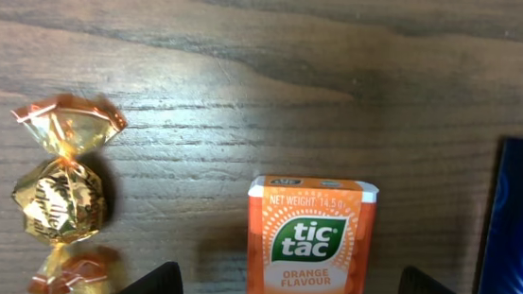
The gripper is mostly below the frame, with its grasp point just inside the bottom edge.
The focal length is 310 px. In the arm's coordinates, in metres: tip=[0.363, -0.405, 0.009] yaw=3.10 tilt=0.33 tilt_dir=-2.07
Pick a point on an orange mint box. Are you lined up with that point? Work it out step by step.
Orange mint box: at (311, 255)
Going straight down, the gripper lands at: (284, 284)
Gap right in the picture ≈ 0.008 m
Gap up in the picture ≈ 0.010 m
Picture right, in the arm's axes = (cos(yaw), sin(yaw)) = (cos(3.10), sin(3.10)) = (-0.999, 0.042)
Picture up, in the arm's axes = (-sin(yaw), cos(yaw)) = (-0.042, -0.999)
Move = gap right * picture right + gap up * picture up = 0.008 * (-0.999, 0.042) + 0.010 * (-0.042, -0.999) = (-0.008, -0.010) m
Goal = tip + move = (0.363, -0.405) + (-0.008, -0.010) = (0.355, -0.415) m
Length of the move = sqrt((-0.008)^2 + (-0.010)^2) = 0.013 m
Lined up (within 0.02 m)? 0.013 < 0.02, so yes
